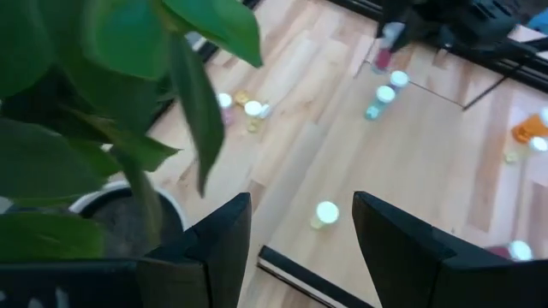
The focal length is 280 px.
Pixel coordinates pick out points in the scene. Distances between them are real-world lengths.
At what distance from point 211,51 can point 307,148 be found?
27.3 centimetres

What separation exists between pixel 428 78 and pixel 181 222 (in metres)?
0.558

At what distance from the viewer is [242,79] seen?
53.2 centimetres

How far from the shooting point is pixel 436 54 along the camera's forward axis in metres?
0.606

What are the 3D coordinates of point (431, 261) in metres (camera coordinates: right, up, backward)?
(0.034, -0.023, -0.060)

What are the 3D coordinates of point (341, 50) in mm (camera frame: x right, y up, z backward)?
(137, 226, -587)

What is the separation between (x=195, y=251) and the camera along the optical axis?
6.2 centimetres

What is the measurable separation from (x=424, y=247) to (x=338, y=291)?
19.0 cm

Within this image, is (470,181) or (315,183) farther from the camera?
(470,181)

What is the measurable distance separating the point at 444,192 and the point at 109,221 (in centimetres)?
50.1

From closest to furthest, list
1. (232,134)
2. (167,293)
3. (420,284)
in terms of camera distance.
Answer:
(167,293) < (420,284) < (232,134)

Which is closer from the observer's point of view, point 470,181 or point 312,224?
point 312,224

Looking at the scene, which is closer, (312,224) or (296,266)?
(296,266)

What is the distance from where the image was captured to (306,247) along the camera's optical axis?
1.220 ft

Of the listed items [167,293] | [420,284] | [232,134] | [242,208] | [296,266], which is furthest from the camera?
[232,134]

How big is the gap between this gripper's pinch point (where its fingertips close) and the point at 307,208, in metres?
0.292

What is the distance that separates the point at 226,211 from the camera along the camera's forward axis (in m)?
0.086

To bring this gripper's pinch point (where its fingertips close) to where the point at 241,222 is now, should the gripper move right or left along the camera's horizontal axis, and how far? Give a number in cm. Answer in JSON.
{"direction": "left", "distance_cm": 2.1}

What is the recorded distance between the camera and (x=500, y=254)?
1.321 feet

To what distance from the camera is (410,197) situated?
16.37 inches

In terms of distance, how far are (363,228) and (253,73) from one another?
1.605ft

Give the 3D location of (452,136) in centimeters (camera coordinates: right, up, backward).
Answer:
(29.9, 3.4, -46.8)

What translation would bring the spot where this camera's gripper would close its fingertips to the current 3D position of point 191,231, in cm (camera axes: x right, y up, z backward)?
(-3.3, -0.1, 3.7)

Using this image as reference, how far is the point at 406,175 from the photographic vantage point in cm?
42.9

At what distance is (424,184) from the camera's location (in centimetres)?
42.6

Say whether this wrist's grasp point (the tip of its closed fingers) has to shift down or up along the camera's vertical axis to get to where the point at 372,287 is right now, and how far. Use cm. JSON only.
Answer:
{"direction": "down", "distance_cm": 15.2}

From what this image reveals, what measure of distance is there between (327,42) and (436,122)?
27.6cm
